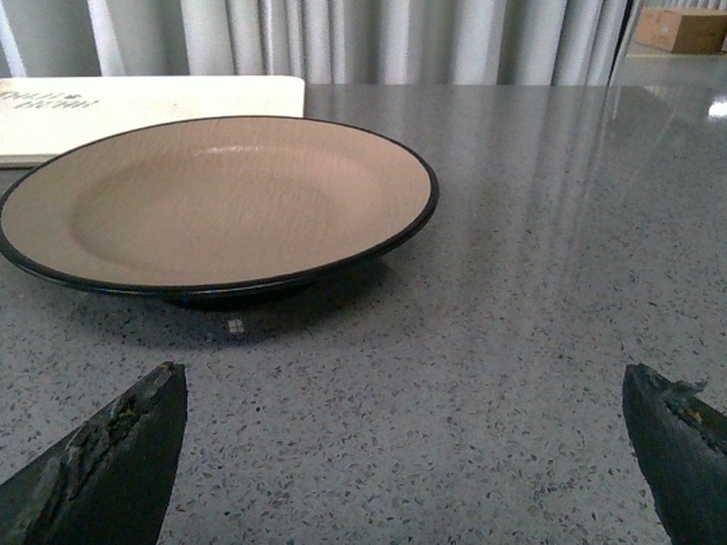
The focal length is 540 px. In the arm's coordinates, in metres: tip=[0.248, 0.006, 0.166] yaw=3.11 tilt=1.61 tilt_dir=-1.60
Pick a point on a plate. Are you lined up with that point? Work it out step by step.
Plate: at (219, 205)
Spot straight below the gripper: below the picture
Gap right in the picture ~ -0.090 m
Gap up in the picture ~ 0.224 m
Picture right, in the arm's axes = (cos(yaw), sin(yaw)) = (cos(3.11), sin(3.11)) = (-1.000, 0.032)
Picture up, in the arm's axes = (-sin(yaw), cos(yaw)) = (-0.032, -1.000)
Move = gap right * picture right + gap up * picture up = -0.090 * (-1.000, 0.032) + 0.224 * (-0.032, -1.000) = (0.083, -0.227) m
Target = tip + move = (0.248, 0.006) + (0.083, -0.227) = (0.331, -0.221) m
Distance to move = sqrt(0.083**2 + (-0.227)**2) = 0.242 m
Lined up (within 0.02 m)? 0.242 >= 0.02, so no
